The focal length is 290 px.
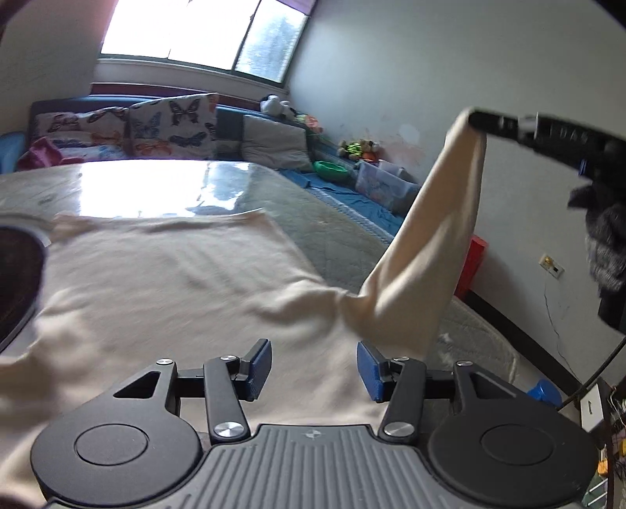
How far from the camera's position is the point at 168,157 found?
1526 millimetres

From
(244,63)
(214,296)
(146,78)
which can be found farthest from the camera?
(244,63)

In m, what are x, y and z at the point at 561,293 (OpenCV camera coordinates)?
(1.723, 0.124, 1.473)

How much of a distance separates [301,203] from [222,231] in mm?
230

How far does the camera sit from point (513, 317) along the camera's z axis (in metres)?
1.75

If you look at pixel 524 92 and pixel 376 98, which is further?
pixel 376 98

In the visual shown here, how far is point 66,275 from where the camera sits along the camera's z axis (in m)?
0.19

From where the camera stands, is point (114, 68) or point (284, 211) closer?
point (284, 211)

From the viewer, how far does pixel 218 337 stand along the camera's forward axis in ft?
0.69

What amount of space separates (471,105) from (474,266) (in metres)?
1.19

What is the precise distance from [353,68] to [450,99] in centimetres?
100.9

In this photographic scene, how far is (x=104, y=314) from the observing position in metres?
0.18

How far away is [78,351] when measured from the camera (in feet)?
0.46

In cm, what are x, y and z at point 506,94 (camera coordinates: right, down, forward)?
(137.5, -129.5, 143.1)

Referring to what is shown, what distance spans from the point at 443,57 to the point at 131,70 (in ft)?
8.33

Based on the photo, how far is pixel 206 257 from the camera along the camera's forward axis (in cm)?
28.8

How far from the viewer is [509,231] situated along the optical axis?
5.522 feet

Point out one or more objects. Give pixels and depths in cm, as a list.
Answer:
- shirt (164, 270): 24.7 cm
- sleeve (427, 251): 22.1 cm
- table (337, 231): 47.8 cm
